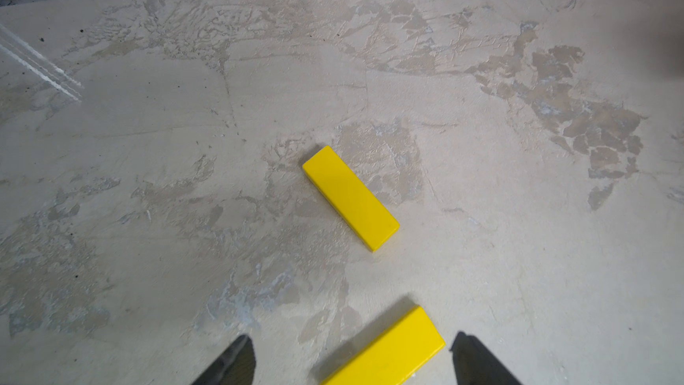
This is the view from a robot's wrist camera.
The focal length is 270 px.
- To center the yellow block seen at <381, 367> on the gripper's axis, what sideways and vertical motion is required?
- right by 1.3 cm; down by 9.1 cm
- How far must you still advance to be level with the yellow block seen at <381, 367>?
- ~5.2 cm
